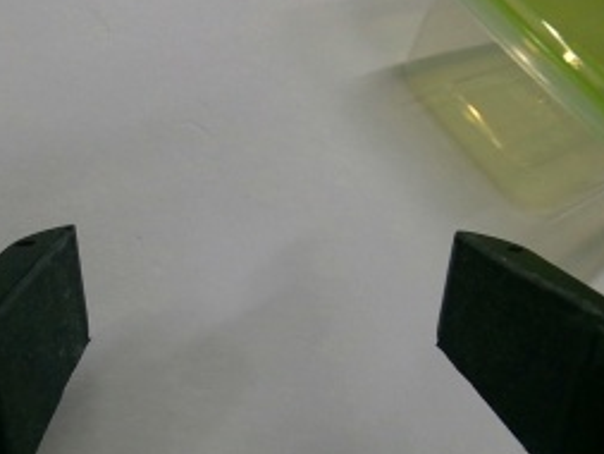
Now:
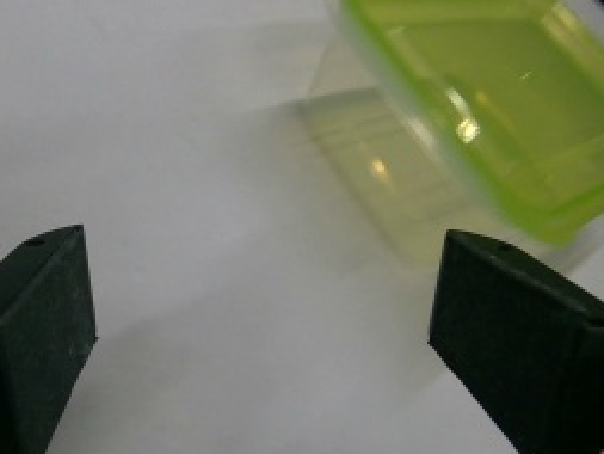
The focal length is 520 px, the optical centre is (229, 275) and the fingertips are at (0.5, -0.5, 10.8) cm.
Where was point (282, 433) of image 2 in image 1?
[318, 428]
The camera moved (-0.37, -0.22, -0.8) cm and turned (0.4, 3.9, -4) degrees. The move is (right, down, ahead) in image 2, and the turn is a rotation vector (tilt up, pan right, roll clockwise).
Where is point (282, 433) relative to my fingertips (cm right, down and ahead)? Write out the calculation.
Same point in image 1: (318, 428)
Lens distortion: small
Corrected for the turn = (318, 428) rotated by (-0.4, -3.9, 4) degrees = (271, 435)
Parallax in x = 271 - 282 = -11 px
Pixels from centre = 271 - 229 = 42 px
Depth = (focal length * move right - pixels from centre * move ahead) / parallax = (520 * (-0.37) - 42 * (-0.8)) / (-11) = (-192.4 - (-33.6)) / (-11) = -158.8 / (-11) = 14.4 cm
Right of the camera = (x - centre x) * depth / focal length = (282 - 229) * 14.4 / 520 = 1.5 cm
Down from the camera = (y - centre y) * depth / focal length = (433 - 275) * 14.4 / 520 = 4.4 cm
From the fingertips = (right, down, depth) - fingertips = (1.5, 4.4, 14.4) - (0.5, -0.5, 10.8) = (1.0, 4.9, 3.6) cm
Is that point where the fingertips would close? no
